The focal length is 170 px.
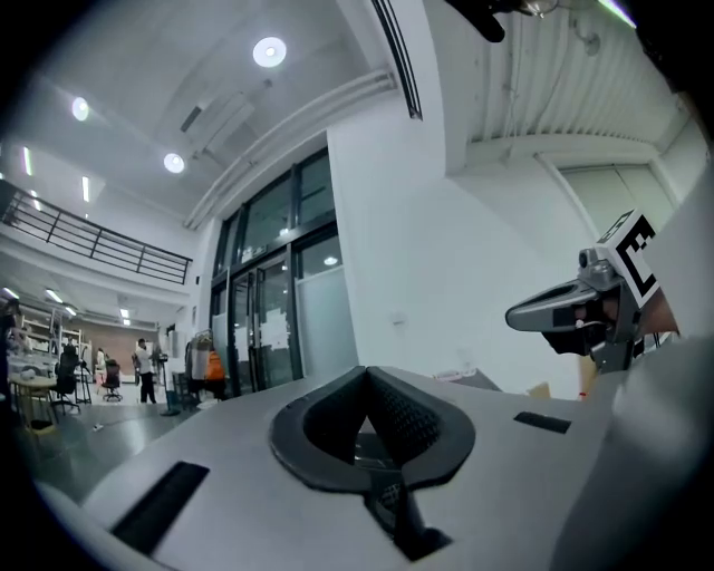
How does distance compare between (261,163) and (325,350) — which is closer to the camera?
(325,350)

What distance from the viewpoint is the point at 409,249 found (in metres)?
1.357

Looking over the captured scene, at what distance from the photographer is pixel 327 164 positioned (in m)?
2.677

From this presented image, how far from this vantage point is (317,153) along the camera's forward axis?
2.771m

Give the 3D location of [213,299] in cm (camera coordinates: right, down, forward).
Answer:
(-328.6, 32.1, 303.5)

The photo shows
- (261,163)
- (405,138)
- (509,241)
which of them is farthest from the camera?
(261,163)

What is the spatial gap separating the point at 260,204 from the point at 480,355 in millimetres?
4421

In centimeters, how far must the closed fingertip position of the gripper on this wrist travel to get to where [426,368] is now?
124.3

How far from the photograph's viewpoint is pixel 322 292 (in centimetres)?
196.7

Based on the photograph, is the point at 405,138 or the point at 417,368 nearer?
the point at 417,368

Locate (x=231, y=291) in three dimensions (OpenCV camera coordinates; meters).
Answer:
(-2.428, 0.124, 2.691)

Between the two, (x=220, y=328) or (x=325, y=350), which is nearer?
(x=325, y=350)

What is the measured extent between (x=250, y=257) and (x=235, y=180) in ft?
7.364

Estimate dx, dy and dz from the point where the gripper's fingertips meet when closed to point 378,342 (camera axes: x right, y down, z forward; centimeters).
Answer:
(12.2, 40.3, 117.6)

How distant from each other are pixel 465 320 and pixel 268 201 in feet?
12.947

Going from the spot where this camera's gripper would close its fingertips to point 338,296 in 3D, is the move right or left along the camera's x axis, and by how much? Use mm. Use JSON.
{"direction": "left", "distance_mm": 271}

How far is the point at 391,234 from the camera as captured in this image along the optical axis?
1444mm

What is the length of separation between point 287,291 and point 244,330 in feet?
3.781

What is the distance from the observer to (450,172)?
1.356 meters

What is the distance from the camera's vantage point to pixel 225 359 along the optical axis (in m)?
2.404

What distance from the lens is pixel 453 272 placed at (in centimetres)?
119.6

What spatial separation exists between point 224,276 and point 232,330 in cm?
115.1

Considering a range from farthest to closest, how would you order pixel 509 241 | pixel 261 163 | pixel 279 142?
pixel 261 163, pixel 279 142, pixel 509 241

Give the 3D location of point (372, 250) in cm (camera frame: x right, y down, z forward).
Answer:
(8.8, -30.8, 147.8)

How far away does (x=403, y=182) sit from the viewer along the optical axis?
1.517 meters

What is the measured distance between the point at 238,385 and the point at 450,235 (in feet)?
11.973

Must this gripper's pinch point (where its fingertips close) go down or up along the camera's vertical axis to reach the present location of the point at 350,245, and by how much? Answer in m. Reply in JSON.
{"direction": "up", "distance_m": 0.422}
